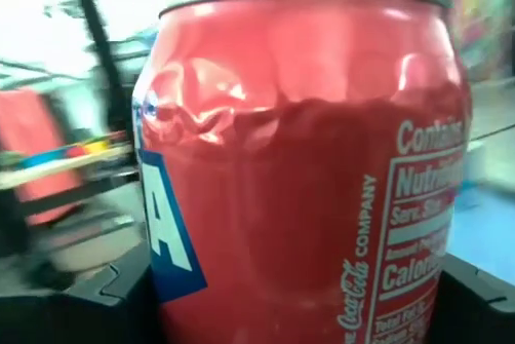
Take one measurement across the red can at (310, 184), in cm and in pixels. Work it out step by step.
True size ≈ 6.4 cm
Edge pixels: (144, 184), (458, 184)
Apparent size = 458 - 144 = 314 px
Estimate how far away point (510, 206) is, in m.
0.692
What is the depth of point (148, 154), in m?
0.066
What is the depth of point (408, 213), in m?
0.061
